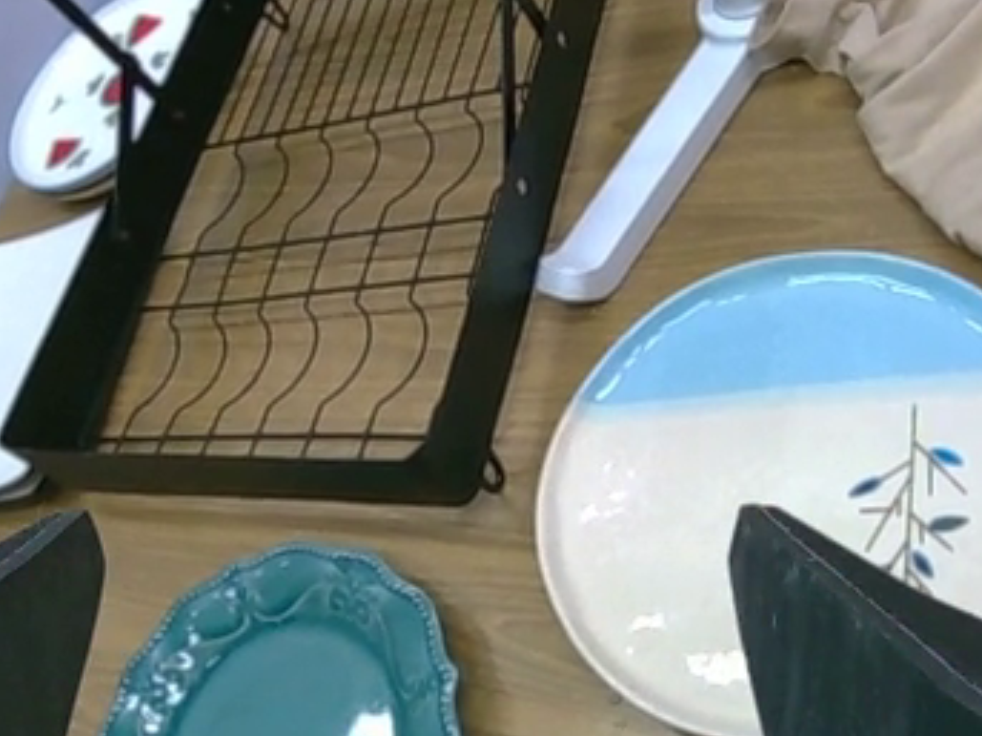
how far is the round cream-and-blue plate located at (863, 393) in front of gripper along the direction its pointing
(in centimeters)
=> 20.0
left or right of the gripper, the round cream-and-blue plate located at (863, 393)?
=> right
